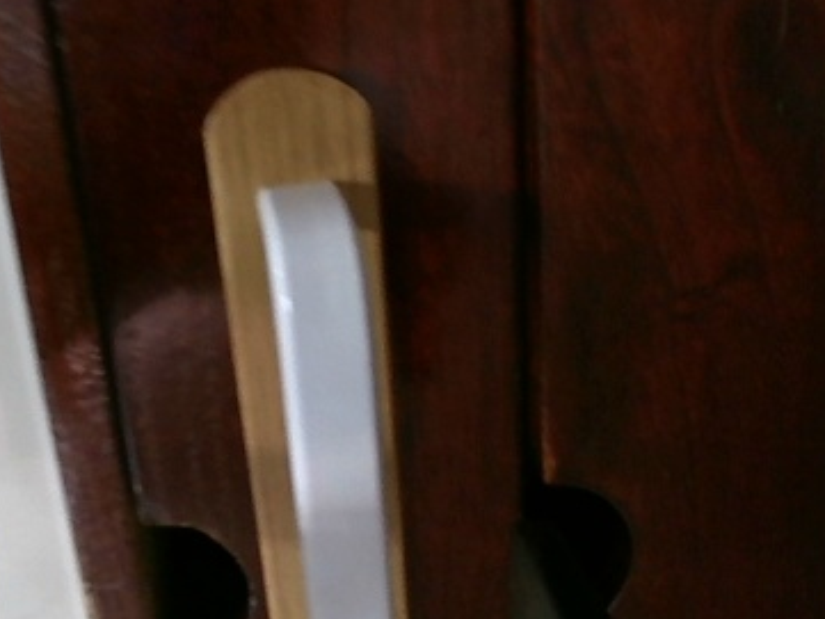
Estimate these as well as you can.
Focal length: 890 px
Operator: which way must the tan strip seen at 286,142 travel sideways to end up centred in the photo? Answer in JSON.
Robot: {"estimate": "right"}
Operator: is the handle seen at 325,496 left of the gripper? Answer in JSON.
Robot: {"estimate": false}
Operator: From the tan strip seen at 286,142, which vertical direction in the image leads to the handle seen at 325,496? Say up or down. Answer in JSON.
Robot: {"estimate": "down"}
